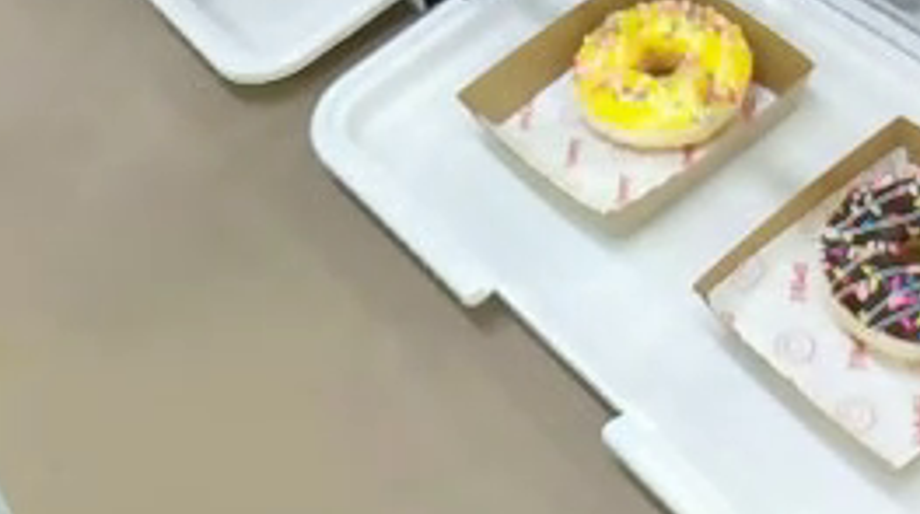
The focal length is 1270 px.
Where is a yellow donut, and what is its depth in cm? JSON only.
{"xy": [662, 75], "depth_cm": 64.6}
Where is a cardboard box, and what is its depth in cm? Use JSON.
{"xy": [613, 180], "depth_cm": 62.8}
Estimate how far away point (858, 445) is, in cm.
51.1
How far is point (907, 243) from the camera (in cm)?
52.5
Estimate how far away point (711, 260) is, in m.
0.59
